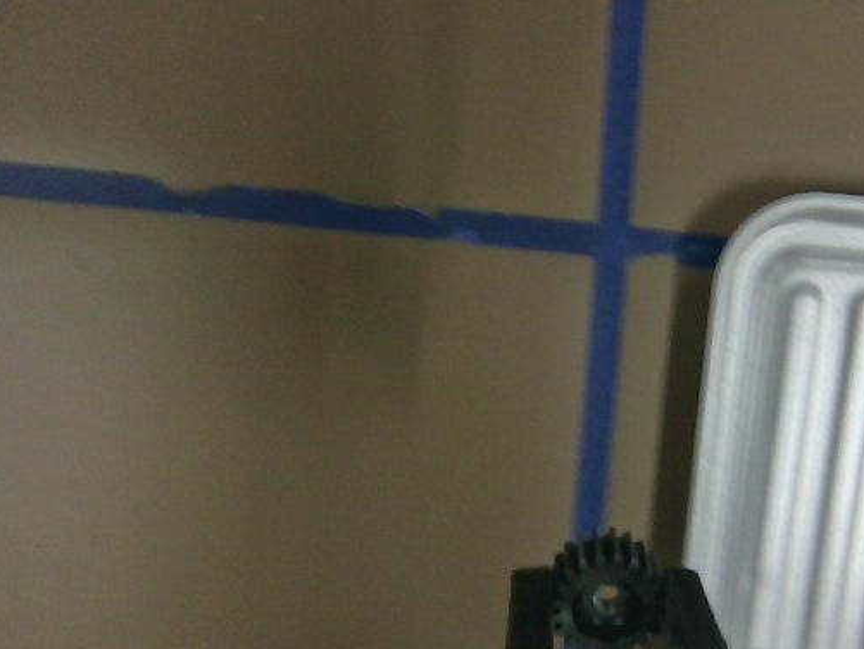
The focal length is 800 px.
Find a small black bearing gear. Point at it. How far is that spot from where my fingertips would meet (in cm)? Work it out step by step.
Where the fingertips would meet: pixel (605, 620), depth ~ 16.0 cm
Small black bearing gear: pixel (606, 611), depth ~ 15.2 cm
Forward = object depth - fingertip depth = 15.2 - 16.0 = -0.8 cm
Right of the fingertips ~ 0.0 cm
Down from the fingertips ~ -0.4 cm
Total distance = sqrt(forward**2 + right**2 + down**2) = sqrt((-0.8)**2 + 0.0**2 + (-0.4)**2) = 0.9 cm
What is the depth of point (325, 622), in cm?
26.3
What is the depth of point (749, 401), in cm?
24.6
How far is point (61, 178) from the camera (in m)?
0.23
